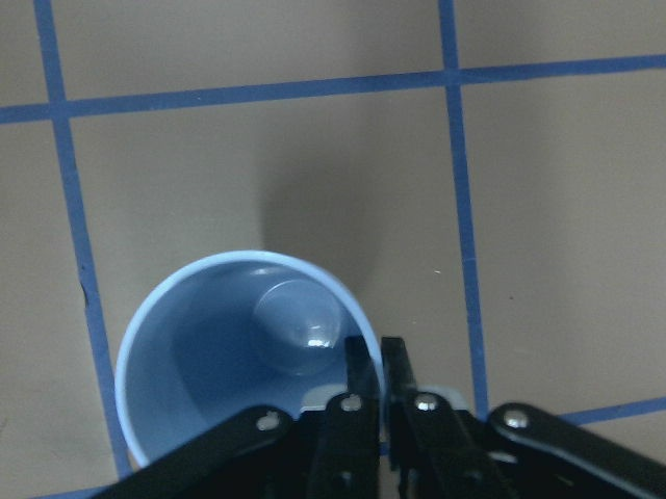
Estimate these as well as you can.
Find the distance between pixel (255, 28) and the camera. Reply in plain English. The distance from the camera to pixel (255, 28) is 28.9 cm.
From the viewpoint of this shot, is pixel (1, 286) under 19 cm away? no
How far back from the lens is pixel (285, 309)? Reply in plain English. The distance between the lens and pixel (285, 309) is 25.7 cm.
In this picture, how far from the camera is pixel (45, 476)? Reply in plain English. Pixel (45, 476) sits 30.6 cm from the camera.
